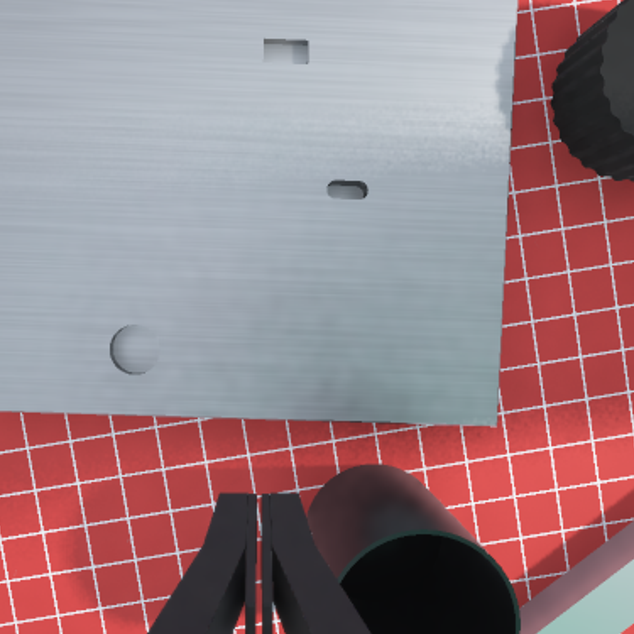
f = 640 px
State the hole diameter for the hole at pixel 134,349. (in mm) approx. 17 millimetres
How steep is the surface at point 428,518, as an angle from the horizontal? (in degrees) approx. 90 deg
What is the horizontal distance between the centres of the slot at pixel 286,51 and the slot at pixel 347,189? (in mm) approx. 49 millimetres
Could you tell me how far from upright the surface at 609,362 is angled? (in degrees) approx. 90 deg
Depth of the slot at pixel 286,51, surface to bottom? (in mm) approx. 4 millimetres
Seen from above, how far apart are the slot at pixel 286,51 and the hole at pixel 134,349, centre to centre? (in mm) approx. 109 millimetres
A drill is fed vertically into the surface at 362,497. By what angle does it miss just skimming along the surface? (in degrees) approx. 0 deg
